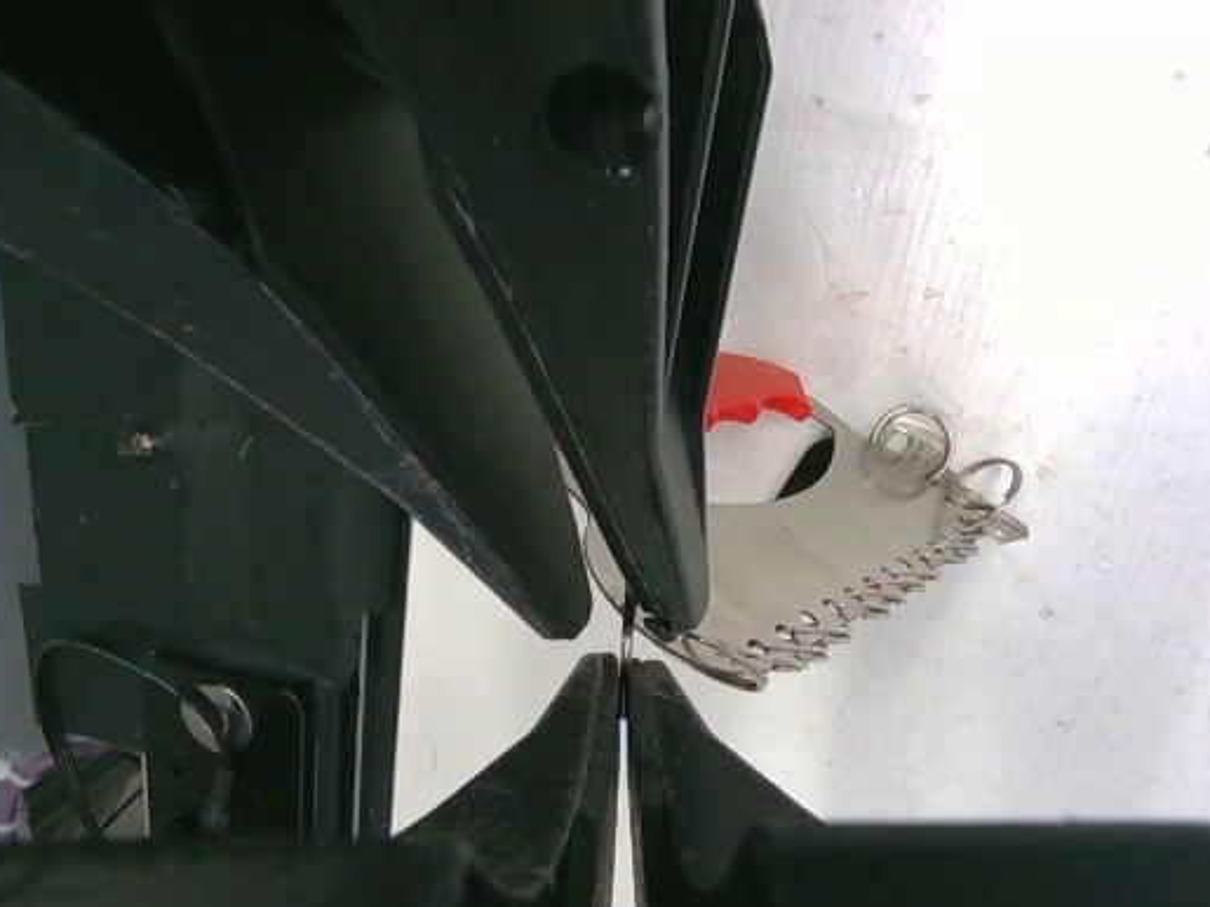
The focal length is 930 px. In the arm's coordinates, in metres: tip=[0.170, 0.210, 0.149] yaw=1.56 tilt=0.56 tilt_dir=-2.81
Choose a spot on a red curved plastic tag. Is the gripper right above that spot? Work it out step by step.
Red curved plastic tag: pixel (750, 386)
Where the gripper would land: (727, 465)
Offset right in the picture ≈ 0.006 m
Offset up in the picture ≈ 0.025 m
Picture right, in the arm's axes = (cos(yaw), sin(yaw)) = (cos(1.56), sin(1.56)) = (0.011, 1.000)
Picture up, in the arm's axes = (-sin(yaw), cos(yaw)) = (-1.000, 0.011)
Move = offset right × picture right + offset up × picture up = 0.006 × (0.011, 1.000) + 0.025 × (-1.000, 0.011) = (-0.025, 0.006) m
Goal = tip + move = (0.170, 0.210) + (-0.025, 0.006) = (0.145, 0.216) m
Length of the move = √((-0.025)² + 0.006²) = 0.026 m
Lined up (within 0.02 m)? 0.026 ≥ 0.02, so no
